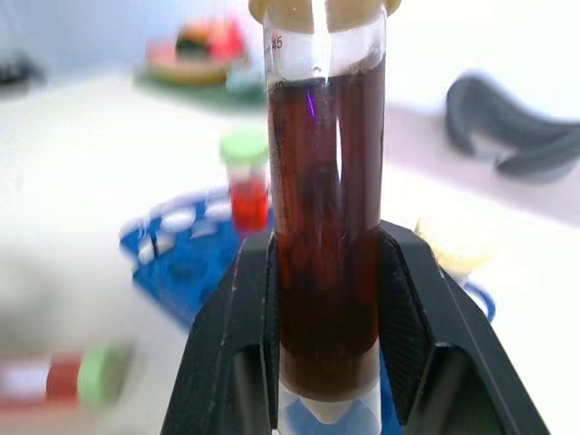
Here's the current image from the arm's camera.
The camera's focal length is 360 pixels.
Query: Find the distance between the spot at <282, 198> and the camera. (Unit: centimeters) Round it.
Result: approx. 8 cm
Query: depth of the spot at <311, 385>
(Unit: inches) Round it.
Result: approx. 3 in
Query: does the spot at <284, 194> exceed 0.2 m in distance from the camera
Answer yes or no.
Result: no
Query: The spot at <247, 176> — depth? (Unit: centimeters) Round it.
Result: approx. 24 cm
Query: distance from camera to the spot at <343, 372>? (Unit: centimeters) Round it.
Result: approx. 9 cm
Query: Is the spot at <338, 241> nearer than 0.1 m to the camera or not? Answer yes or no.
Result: yes
